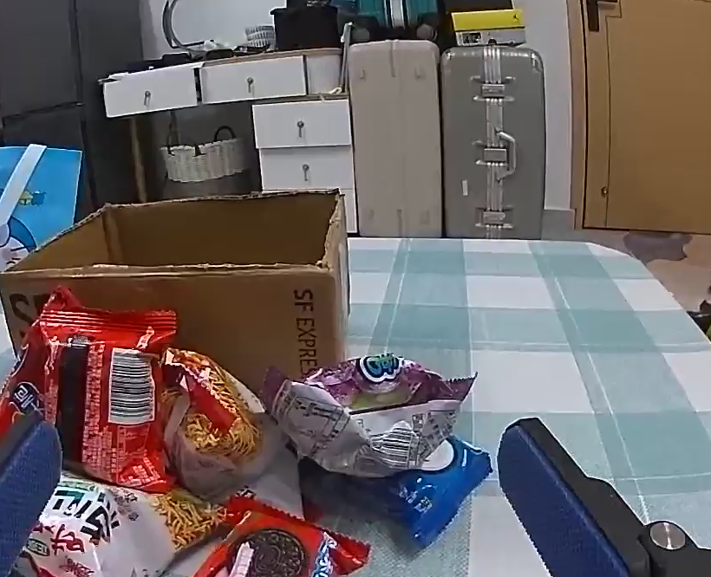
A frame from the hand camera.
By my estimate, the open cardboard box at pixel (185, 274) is 0.25 m from the camera.
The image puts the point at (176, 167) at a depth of 1.97 m.
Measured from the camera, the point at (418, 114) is 1.77 m away.
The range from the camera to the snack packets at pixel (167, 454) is 0.21 m.
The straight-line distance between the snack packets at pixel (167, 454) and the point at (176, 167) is 1.94 m.
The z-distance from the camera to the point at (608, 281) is 0.49 m.
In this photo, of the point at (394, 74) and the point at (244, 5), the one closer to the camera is the point at (394, 74).
